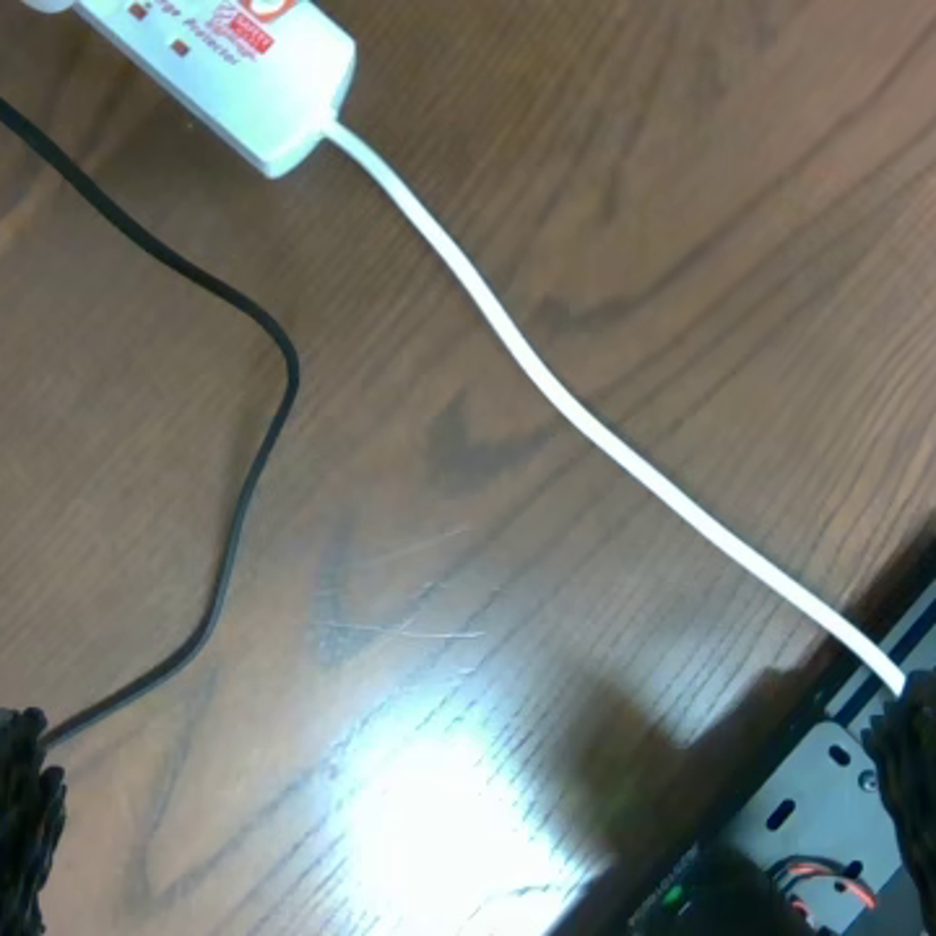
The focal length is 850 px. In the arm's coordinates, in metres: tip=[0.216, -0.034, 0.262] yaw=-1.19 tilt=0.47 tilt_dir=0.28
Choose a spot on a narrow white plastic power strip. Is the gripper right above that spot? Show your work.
Narrow white plastic power strip: pixel (344, 139)
Going straight down, the gripper lands at: (405, 570)
Gap right in the image ~ -0.028 m
Gap up in the image ~ 0.183 m
Image right, in the arm's axes = (cos(yaw), sin(yaw)) = (cos(-1.19), sin(-1.19)) = (0.372, -0.928)
Image up, in the arm's axes = (-sin(yaw), cos(yaw)) = (0.928, 0.372)
Move = gap right * image right + gap up * image up = -0.028 * (0.372, -0.928) + 0.183 * (0.928, 0.372) = (0.159, 0.094) m
Target = tip + move = (0.216, -0.034) + (0.159, 0.094) = (0.375, 0.060) m
Distance to move = sqrt(0.159**2 + 0.094**2) = 0.185 m
Lined up (within 0.02 m)? 0.185 >= 0.02, so no
